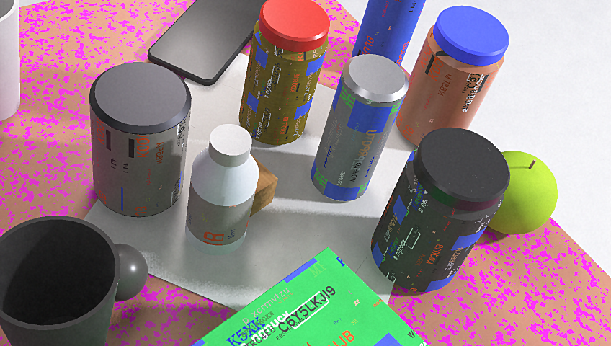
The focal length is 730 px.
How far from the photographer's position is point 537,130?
5.701 feet

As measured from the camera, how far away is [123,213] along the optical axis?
59.3 centimetres

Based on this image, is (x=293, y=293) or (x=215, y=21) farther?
(x=215, y=21)

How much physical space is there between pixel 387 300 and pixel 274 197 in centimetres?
13.3

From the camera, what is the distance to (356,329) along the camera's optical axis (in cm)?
47.7

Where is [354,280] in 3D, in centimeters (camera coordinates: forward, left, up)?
(50.1, -3.3, -7.3)

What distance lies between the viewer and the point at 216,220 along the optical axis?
0.555 meters

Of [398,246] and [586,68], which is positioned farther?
[586,68]

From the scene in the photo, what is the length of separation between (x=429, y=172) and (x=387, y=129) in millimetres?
78

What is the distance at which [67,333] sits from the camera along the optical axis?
16.73 inches

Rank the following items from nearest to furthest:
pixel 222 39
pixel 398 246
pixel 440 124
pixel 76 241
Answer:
1. pixel 76 241
2. pixel 398 246
3. pixel 440 124
4. pixel 222 39

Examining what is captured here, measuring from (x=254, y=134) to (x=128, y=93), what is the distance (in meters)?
0.157

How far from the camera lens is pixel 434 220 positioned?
20.91 inches

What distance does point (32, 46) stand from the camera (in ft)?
2.306

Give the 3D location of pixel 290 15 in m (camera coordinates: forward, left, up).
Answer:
(0.597, 0.012, 0.128)

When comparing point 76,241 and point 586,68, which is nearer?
point 76,241

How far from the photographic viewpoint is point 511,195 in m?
0.619

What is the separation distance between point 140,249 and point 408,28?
1.108ft

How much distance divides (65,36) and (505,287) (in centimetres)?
47.9

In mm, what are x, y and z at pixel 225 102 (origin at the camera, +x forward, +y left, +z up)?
(703, 77, 67)

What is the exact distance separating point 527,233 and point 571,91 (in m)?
1.298

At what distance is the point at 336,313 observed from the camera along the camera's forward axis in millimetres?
482

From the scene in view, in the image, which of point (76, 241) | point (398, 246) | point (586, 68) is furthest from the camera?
point (586, 68)
